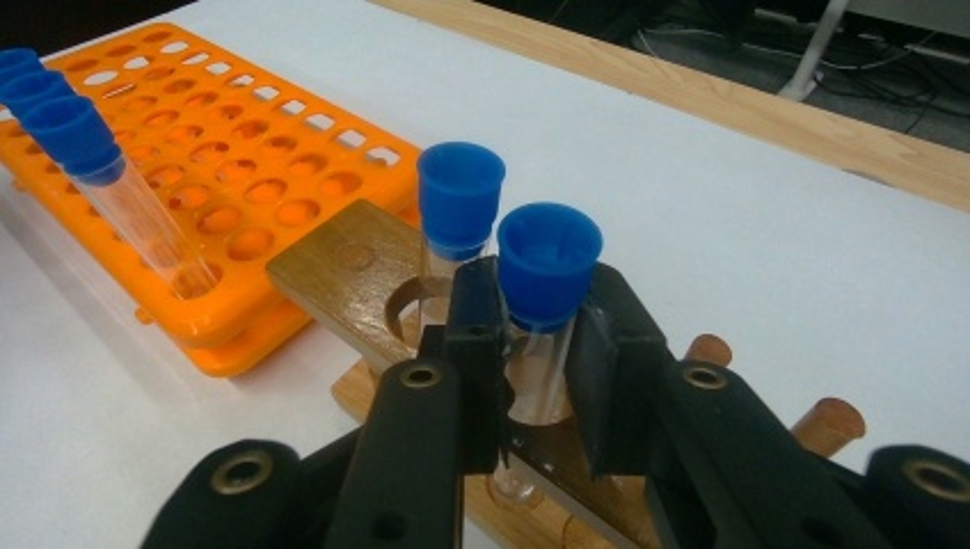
### Of the blue cap at (550, 239) and the blue-capped test tube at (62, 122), is the blue cap at (550, 239) the one that isn't nearer the camera?
(a) no
(b) yes
a

### Sorting by position in the frame with the lowest in the image listed first, which of the blue-capped test tube or the blue cap at (550, 239) comes first?
(a) the blue-capped test tube
(b) the blue cap
b

### Counting sideways only, which of the blue cap at (550, 239) or the blue-capped test tube sits farther from the left side of the frame?
(a) the blue-capped test tube
(b) the blue cap
b

### If you average the pixel positions of the blue cap at (550, 239) and the blue-capped test tube, is the result to the right or left of the blue-capped test tube?
(a) left
(b) right
b

### A laser rangefinder at the camera fires one pulse that strikes both the blue cap at (550, 239) and the blue-capped test tube. Does the reflection off the blue cap at (550, 239) come back later?
(a) yes
(b) no
b

